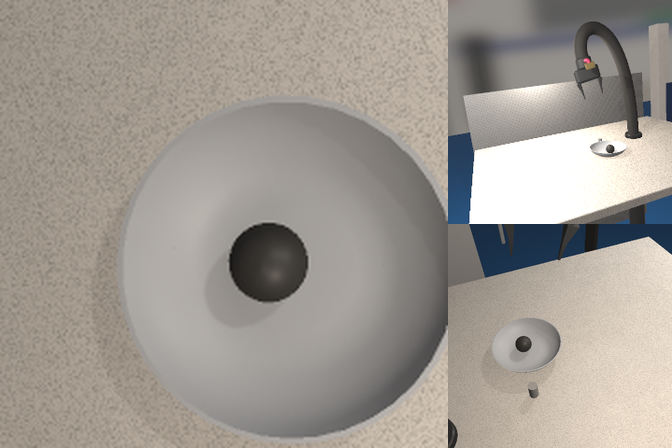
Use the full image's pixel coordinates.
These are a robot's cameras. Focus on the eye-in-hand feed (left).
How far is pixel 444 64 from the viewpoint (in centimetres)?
37.6

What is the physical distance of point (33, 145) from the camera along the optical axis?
1.414 ft

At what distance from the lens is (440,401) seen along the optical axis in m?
0.384

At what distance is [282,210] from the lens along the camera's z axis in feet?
1.295

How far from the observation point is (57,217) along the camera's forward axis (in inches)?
16.93

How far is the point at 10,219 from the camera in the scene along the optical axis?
0.437 metres

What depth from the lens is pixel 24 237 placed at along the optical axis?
436mm
